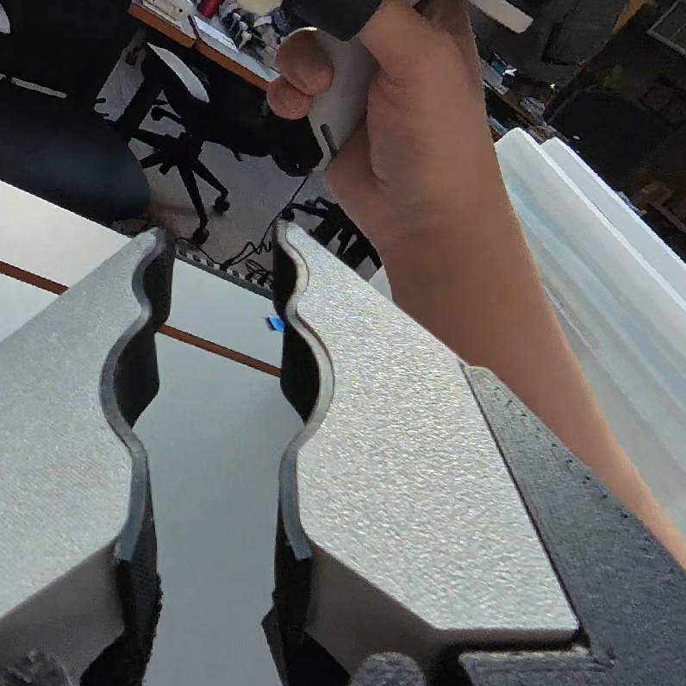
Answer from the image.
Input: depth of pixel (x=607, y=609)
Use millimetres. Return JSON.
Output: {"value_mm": 72}
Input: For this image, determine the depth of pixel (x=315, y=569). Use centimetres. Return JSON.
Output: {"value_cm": 7.2}
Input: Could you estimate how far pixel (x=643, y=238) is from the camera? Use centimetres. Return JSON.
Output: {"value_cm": 79.6}
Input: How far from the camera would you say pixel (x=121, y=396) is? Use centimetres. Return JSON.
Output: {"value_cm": 9.3}
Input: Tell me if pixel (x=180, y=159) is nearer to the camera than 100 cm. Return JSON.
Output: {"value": false}
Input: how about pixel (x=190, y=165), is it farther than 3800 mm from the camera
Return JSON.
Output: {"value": false}
